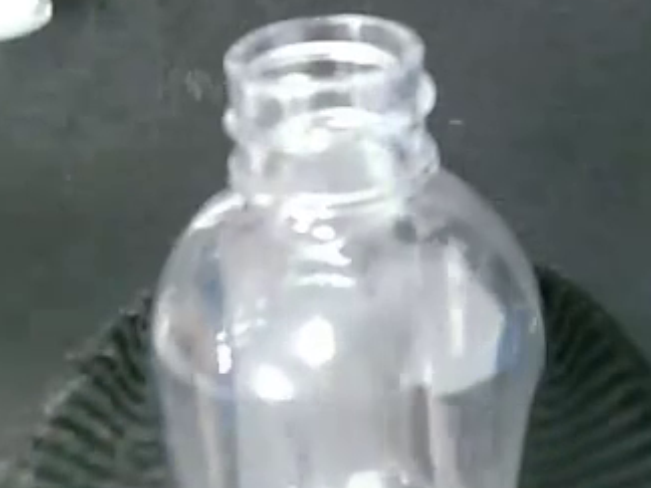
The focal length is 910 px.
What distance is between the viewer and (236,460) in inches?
4.14

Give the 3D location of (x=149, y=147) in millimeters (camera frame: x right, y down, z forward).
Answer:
(-36, -20, 193)

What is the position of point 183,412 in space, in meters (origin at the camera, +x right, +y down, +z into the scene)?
(-0.016, 0.019, 0.106)

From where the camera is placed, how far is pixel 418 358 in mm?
106

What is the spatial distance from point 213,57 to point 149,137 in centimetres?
2.3

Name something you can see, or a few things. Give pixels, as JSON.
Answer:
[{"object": "open-necked bottle", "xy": [338, 282]}]

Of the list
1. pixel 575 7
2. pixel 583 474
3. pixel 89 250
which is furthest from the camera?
pixel 89 250

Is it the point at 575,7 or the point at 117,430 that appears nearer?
the point at 117,430

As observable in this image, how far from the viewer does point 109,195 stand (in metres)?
0.200

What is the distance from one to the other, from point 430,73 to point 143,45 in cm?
5.7

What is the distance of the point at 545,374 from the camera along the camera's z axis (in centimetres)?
11.1

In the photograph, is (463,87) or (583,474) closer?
(583,474)

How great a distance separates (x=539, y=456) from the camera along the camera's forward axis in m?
0.097

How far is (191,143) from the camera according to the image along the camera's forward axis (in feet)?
0.629

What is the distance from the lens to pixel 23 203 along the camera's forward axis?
0.202m

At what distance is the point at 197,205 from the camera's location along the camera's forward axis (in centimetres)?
19.9

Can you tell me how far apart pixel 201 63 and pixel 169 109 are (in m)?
0.012

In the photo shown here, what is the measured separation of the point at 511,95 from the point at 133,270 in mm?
92
